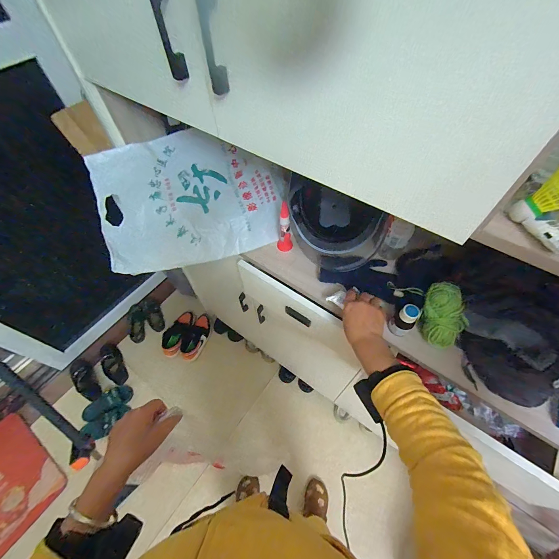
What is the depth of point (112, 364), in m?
1.490
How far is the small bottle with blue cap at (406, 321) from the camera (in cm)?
57.0
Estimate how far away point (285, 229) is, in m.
0.664
